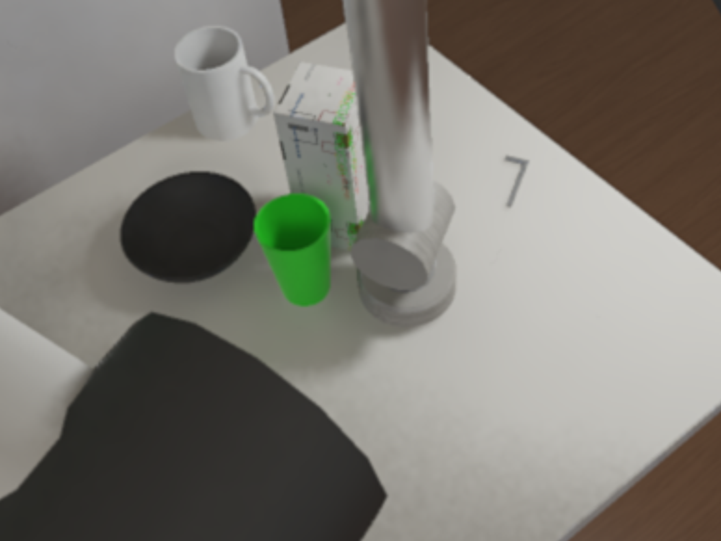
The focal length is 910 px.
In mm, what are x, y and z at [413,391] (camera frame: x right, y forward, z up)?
(51, 893, -117)

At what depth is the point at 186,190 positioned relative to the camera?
1033 millimetres

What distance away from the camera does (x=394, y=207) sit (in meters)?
0.806

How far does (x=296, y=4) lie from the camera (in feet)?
8.905

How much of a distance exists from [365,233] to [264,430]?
609 mm

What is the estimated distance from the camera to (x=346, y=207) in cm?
93.1

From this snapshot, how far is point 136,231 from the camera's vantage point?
39.54 inches

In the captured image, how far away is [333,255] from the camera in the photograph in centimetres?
99.4

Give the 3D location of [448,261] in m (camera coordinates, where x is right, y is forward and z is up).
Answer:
(0.090, 0.936, 0.010)

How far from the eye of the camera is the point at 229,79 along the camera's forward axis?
1.033m

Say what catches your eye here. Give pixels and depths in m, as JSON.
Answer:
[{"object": "box", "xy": [324, 145], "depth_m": 0.862}, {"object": "mug", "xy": [222, 88], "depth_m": 1.038}, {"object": "cup", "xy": [296, 231], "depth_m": 0.942}, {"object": "bowl", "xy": [188, 227], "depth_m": 1.027}]

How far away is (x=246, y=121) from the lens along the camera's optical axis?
3.603 feet
